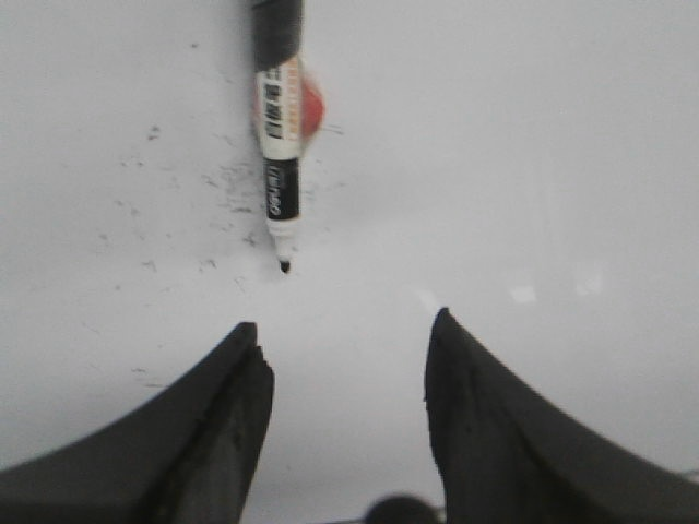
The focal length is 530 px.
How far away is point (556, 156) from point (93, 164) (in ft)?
0.681

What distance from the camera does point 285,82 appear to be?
19.9 cm

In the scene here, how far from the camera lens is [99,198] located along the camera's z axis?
0.244m

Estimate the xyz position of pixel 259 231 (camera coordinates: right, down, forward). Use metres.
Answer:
(-0.044, -0.003, 0.257)

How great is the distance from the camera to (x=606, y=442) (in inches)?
2.94

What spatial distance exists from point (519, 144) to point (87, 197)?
0.645 feet

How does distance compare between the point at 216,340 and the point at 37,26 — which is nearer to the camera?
the point at 37,26

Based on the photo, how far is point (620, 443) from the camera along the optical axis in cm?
34.3

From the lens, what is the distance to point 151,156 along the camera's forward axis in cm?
23.6

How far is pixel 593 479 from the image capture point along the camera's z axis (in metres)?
0.066

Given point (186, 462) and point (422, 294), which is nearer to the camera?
point (186, 462)

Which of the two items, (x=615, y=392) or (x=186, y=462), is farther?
(x=615, y=392)

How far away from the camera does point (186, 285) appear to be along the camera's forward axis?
269mm

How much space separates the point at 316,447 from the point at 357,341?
8.4cm

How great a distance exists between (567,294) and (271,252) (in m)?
0.157

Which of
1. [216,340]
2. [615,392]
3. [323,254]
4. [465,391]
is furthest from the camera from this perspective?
[615,392]

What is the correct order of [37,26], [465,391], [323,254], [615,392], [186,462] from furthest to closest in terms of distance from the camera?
[615,392] → [323,254] → [37,26] → [465,391] → [186,462]

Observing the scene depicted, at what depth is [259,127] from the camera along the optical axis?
211 mm

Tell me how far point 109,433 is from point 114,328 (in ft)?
0.732

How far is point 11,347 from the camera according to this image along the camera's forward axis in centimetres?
28.1

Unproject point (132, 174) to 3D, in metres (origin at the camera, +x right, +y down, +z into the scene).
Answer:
(-0.097, -0.028, 0.240)

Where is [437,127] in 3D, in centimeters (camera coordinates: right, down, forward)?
(3.8, -4.9, 23.7)

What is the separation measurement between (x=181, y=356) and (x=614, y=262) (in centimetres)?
23.2
